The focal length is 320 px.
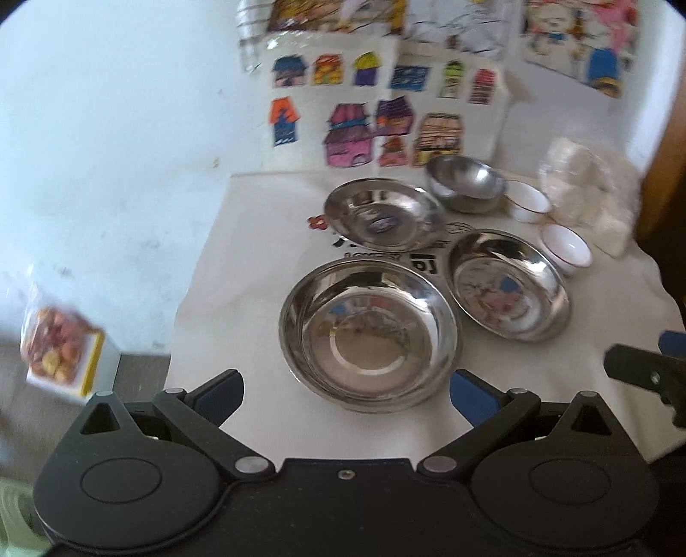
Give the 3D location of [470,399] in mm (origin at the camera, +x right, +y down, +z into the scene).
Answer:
(47, 39, 110)

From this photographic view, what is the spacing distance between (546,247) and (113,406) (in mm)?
452

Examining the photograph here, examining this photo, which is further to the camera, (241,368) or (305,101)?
(305,101)

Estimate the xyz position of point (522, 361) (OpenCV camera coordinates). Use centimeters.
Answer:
(19.0, 7.1, 30.3)

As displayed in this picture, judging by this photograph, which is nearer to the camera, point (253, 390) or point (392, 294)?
point (253, 390)

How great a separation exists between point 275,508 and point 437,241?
0.400 meters

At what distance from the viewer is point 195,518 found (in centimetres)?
4.0

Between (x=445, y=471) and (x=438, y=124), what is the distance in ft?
1.669

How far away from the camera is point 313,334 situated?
0.988 feet

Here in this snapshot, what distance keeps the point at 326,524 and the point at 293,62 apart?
0.483 m

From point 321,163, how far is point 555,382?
0.461 meters

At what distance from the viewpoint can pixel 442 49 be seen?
0.339 meters

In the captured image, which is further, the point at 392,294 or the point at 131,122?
the point at 131,122

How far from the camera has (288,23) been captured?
1.003ft

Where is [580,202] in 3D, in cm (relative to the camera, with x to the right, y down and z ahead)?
(39.2, -15.6, 41.3)

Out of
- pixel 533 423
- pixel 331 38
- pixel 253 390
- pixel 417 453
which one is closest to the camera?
pixel 533 423

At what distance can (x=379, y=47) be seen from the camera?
0.342m

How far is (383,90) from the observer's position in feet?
1.301

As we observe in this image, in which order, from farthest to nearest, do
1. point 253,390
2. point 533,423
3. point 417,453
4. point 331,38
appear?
point 331,38 > point 253,390 > point 417,453 > point 533,423

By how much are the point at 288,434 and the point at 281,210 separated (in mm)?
309

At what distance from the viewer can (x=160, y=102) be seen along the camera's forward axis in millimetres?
371

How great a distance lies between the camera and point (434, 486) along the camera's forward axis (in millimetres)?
52

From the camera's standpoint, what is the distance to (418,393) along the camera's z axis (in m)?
0.258
